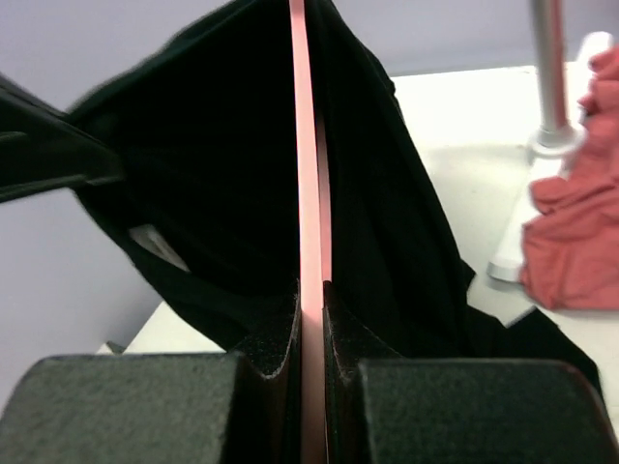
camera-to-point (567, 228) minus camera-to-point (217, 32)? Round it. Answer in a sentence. Point (567, 228) is more remote from the camera than point (217, 32) by 18cm.
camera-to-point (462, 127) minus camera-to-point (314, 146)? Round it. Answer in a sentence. Point (462, 127) is more remote from the camera than point (314, 146) by 42cm.
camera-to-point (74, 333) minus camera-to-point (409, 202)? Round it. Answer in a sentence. Point (74, 333) is more remote from the camera than point (409, 202) by 40cm.
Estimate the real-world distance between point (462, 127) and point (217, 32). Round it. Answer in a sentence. The actual distance between point (462, 127) and point (217, 32) is close to 46cm.
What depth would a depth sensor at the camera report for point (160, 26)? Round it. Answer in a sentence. The z-distance from the camera to point (160, 26) is 64cm.
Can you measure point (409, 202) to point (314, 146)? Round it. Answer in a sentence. The real-world distance between point (409, 202) and point (314, 146) is approximately 12cm.
